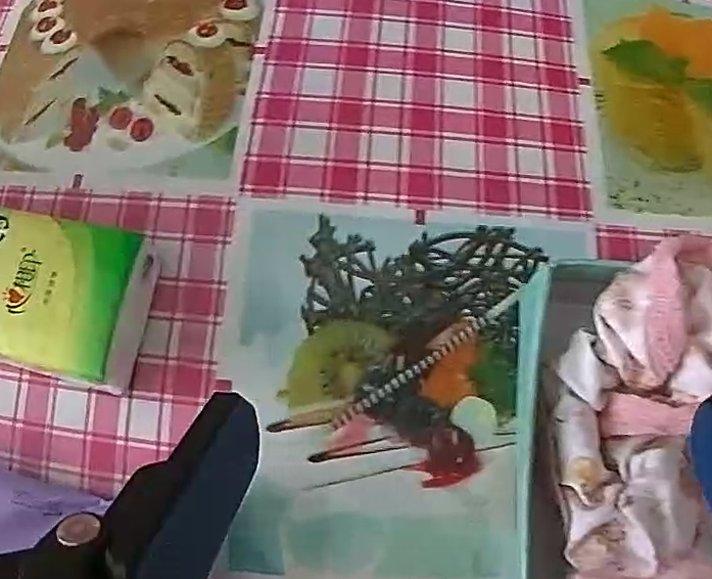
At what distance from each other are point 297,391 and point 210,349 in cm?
3.0

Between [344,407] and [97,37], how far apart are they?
0.174m

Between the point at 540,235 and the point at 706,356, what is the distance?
0.254 feet

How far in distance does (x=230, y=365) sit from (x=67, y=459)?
6.3 cm

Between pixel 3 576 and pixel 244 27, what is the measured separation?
0.693 ft

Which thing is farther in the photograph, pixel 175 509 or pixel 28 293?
pixel 28 293

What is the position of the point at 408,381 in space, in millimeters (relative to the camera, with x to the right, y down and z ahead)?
(15, 28, 191)

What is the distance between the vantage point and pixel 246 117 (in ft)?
0.709

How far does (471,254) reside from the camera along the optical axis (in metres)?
0.203

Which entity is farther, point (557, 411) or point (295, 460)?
point (295, 460)

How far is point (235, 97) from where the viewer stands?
0.717 ft

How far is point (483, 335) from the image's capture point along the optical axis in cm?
19.6

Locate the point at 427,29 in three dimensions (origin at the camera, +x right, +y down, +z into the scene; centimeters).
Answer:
(2.6, -10.2, 23.1)

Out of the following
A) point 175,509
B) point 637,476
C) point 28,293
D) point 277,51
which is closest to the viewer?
point 175,509

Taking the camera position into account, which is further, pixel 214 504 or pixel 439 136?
pixel 439 136

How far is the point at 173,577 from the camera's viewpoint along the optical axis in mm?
79

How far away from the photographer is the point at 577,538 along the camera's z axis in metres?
0.143

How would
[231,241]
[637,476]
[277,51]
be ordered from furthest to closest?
[277,51], [231,241], [637,476]

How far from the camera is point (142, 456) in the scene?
0.594 ft

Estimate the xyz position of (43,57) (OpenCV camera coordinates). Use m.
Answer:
(-0.133, -0.090, 0.223)

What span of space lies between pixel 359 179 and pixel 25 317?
0.386ft

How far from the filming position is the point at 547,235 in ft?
0.675

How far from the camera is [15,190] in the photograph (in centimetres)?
20.7
